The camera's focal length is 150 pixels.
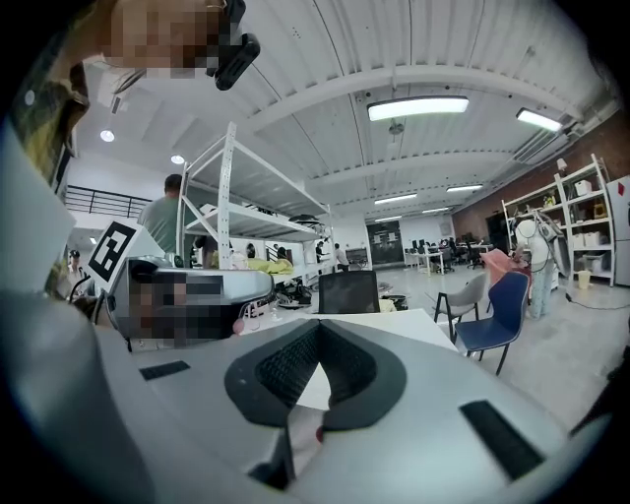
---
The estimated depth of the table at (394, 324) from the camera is 0.64 m.
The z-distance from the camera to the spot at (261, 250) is 4.49 m.
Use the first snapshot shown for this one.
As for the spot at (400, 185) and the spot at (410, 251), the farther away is the spot at (410, 251).
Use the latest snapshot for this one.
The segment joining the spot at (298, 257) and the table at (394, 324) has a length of 4.64 m.
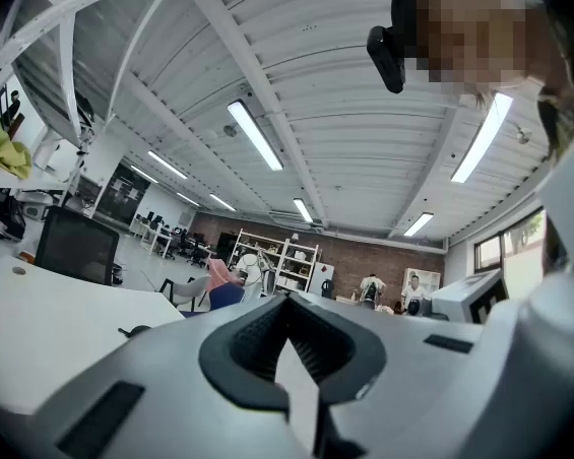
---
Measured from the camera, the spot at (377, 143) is 1.77 m away.
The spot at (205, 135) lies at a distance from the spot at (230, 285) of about 2.77 m.
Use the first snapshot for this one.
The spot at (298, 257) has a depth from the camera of 5.16 m.
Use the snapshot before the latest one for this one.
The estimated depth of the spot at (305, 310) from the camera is 1.35 m.
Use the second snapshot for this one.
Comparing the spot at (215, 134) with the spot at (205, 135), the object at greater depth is the spot at (205, 135).
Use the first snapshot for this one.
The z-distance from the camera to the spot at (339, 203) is 5.07 m.
